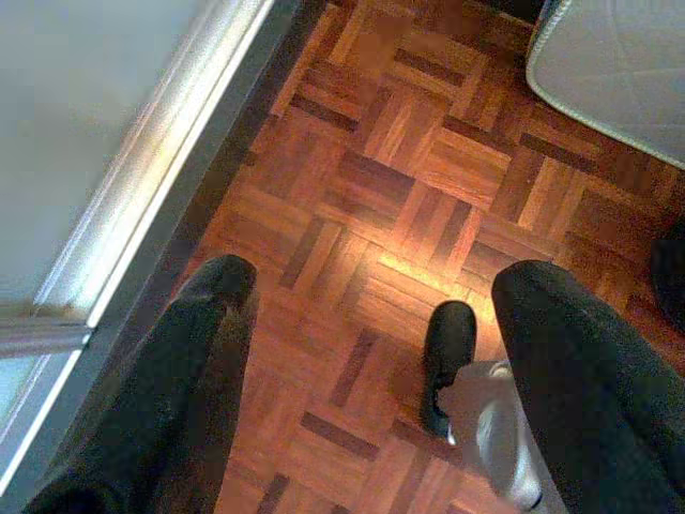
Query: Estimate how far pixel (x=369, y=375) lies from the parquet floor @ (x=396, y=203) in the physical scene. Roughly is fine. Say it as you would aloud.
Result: two hundred sixty-two millimetres
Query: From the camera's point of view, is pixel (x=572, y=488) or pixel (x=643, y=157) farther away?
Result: pixel (x=643, y=157)
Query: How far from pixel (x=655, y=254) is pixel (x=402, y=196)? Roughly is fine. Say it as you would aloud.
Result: three hundred eighty-seven millimetres
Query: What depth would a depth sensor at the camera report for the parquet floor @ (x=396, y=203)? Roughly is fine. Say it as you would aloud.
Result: six hundred eighty-two millimetres
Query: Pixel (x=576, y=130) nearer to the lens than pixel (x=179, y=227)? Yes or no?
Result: no
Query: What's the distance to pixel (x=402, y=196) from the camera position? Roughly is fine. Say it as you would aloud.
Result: six hundred eighty-four millimetres
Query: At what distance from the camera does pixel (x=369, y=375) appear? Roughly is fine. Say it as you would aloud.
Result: six hundred forty-one millimetres
